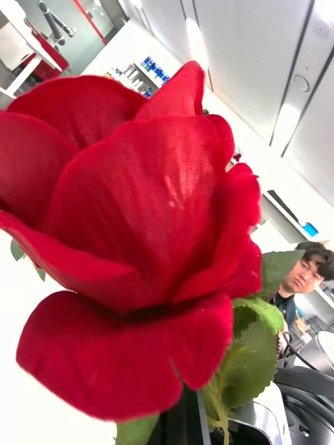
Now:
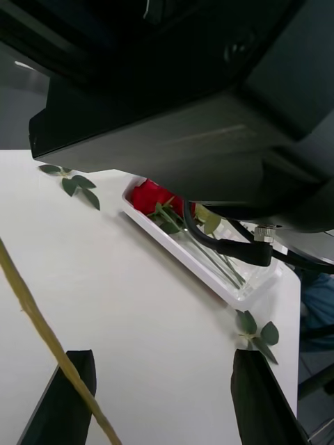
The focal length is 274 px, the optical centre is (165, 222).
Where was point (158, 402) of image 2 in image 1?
out of view
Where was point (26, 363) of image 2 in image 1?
out of view
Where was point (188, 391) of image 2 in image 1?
out of view
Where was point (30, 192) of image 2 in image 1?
out of view
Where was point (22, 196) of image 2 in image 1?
out of view
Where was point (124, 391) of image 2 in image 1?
out of view
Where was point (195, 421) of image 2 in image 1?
out of view
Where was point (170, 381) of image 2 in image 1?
out of view
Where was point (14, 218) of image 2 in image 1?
out of view
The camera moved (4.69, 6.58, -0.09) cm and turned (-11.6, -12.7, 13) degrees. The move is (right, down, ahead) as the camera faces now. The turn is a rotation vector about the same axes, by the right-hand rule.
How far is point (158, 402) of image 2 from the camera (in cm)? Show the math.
Match in image 1: out of view, so can't triangulate
Depth ≈ 32.5 cm
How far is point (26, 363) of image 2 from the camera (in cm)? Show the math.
Match in image 1: out of view, so can't triangulate
Depth ≈ 28.6 cm
